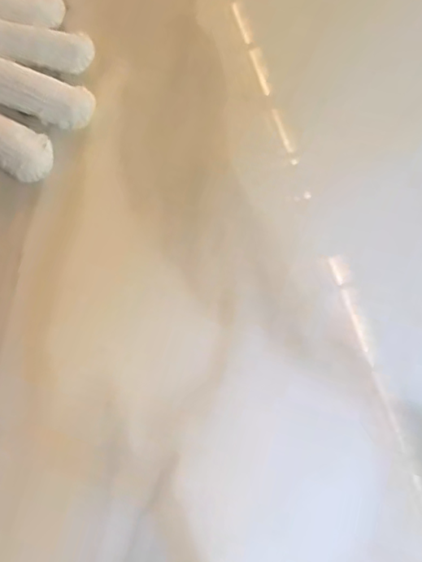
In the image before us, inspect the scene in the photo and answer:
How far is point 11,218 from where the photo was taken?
0.29 meters

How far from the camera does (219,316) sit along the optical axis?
10.54 inches

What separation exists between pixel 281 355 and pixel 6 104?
0.584 feet

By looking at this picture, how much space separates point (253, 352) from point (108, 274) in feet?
0.23

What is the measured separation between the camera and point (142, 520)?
24.7 centimetres

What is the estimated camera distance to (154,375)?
262 millimetres

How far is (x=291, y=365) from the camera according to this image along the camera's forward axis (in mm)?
257

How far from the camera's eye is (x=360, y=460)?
0.814 ft

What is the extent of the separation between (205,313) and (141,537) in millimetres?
89

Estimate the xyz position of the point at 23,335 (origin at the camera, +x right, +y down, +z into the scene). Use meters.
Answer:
(-0.085, 0.024, 0.270)

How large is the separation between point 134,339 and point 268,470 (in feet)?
0.24

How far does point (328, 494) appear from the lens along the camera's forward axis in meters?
0.25

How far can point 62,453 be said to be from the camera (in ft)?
0.84

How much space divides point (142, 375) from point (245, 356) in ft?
0.14

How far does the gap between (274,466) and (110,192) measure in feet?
0.45

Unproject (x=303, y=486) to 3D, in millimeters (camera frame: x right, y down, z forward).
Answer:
(32, 75, 248)

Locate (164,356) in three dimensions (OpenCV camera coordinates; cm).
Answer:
(-2.1, 3.0, 26.4)

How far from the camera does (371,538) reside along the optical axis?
0.798 ft
